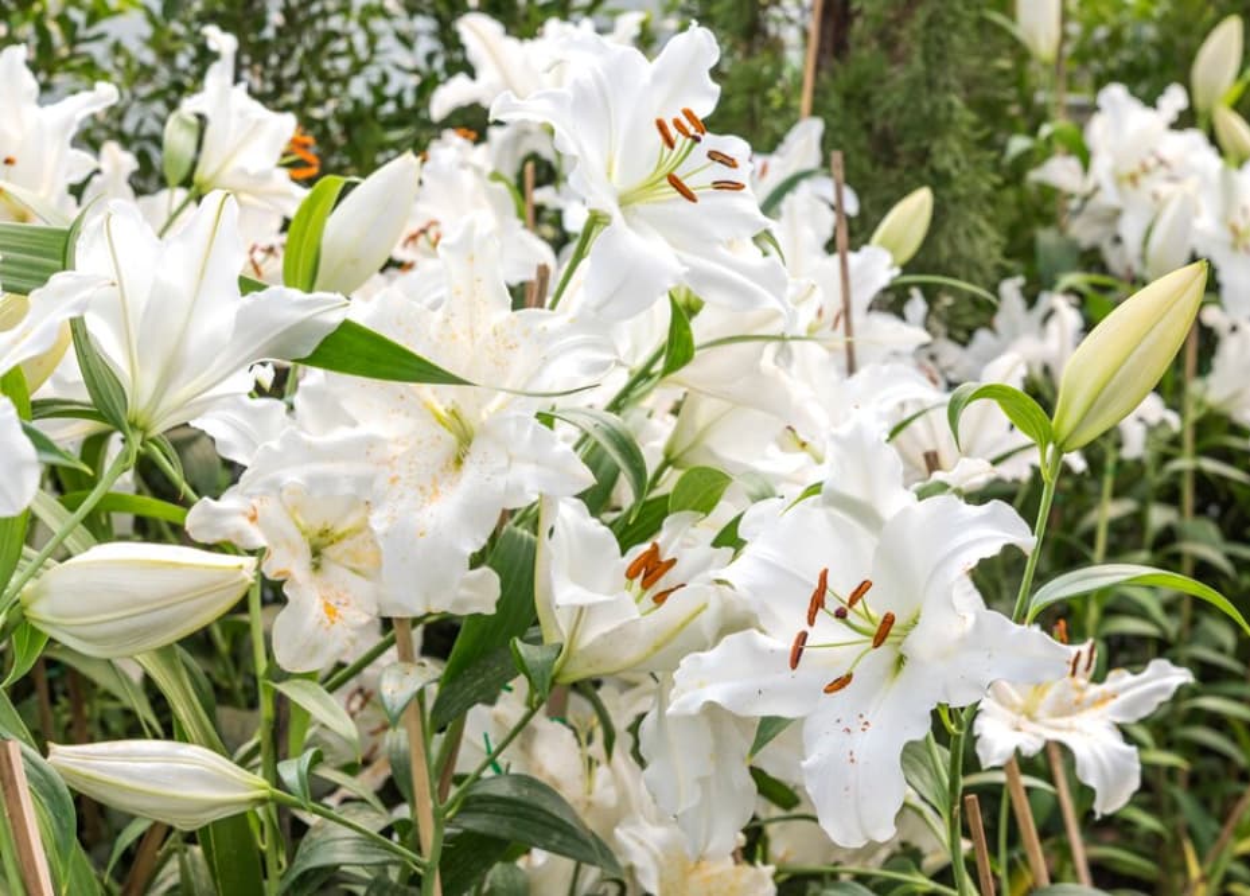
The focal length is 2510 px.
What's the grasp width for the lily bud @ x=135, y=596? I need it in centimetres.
~5.0 cm
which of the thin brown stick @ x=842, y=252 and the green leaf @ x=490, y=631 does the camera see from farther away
the thin brown stick
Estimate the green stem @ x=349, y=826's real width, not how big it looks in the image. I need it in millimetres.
~5 mm
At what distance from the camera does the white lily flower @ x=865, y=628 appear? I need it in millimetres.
~1206 mm
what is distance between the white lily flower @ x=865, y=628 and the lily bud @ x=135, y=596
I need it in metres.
~0.346 m
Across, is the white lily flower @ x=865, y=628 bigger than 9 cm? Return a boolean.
true
